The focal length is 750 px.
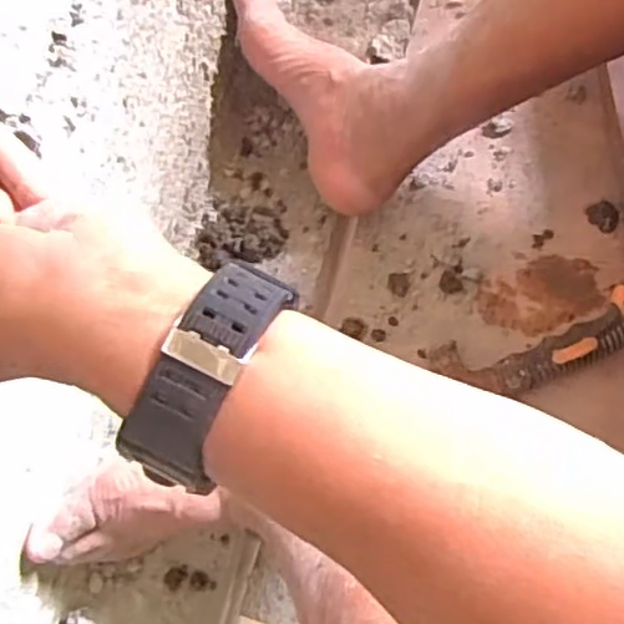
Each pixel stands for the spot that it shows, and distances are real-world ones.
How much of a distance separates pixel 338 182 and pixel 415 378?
1.216 ft

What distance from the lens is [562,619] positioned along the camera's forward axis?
0.626 ft

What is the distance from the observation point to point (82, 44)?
17.47 inches

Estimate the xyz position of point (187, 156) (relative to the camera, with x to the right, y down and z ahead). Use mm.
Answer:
(-95, -124, 605)

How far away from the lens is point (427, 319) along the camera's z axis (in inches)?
23.70

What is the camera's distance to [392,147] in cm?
56.8

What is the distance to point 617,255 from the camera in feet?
1.933

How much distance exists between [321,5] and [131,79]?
25.9 centimetres

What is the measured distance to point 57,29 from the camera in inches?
16.93

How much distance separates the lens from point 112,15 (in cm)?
46.0

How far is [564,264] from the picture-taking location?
1.952 ft

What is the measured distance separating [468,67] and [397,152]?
0.086 m

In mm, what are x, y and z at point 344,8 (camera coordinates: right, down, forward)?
(33, -278, 678)

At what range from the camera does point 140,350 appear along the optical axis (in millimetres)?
228

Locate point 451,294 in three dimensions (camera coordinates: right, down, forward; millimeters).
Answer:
(117, -15, 605)

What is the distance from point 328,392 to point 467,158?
1.477 feet
